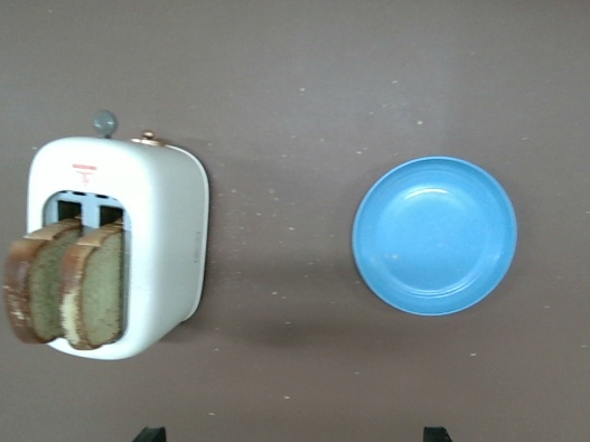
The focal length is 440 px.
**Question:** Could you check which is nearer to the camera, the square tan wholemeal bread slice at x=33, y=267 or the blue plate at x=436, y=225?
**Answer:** square tan wholemeal bread slice

